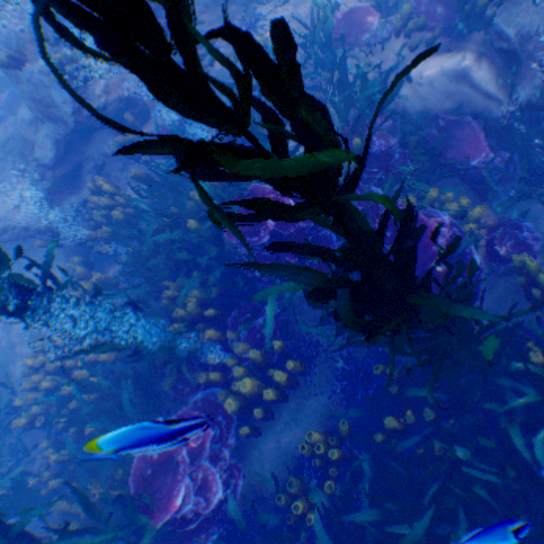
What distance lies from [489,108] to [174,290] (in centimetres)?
532

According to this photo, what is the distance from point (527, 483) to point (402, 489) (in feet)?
4.58

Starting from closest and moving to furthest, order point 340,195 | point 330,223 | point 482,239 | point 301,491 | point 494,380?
1. point 340,195
2. point 330,223
3. point 494,380
4. point 301,491
5. point 482,239

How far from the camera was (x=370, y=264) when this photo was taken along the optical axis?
2.62 metres

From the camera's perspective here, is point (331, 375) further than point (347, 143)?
Yes

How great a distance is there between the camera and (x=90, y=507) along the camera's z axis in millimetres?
5815

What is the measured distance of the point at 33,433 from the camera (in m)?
9.37

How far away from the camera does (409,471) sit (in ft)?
18.8

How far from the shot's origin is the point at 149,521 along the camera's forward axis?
21.0ft

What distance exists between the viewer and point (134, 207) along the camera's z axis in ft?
29.2

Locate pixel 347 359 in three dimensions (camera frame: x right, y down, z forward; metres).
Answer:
(1.00, 1.09, 6.70)

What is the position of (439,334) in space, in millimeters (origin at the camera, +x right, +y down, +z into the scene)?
(1375, 487, 4115)

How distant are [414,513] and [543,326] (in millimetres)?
2573

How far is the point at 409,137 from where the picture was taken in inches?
309

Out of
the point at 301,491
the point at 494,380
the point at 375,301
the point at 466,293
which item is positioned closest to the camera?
the point at 375,301

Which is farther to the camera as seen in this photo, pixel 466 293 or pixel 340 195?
pixel 466 293

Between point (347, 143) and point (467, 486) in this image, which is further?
point (467, 486)

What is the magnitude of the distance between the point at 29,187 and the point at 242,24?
4.96 meters

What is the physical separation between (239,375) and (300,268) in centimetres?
426

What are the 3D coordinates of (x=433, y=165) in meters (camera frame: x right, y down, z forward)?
(2.41, -1.60, 7.15)

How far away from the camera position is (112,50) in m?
1.64

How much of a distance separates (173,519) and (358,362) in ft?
9.44

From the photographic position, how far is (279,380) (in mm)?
6416
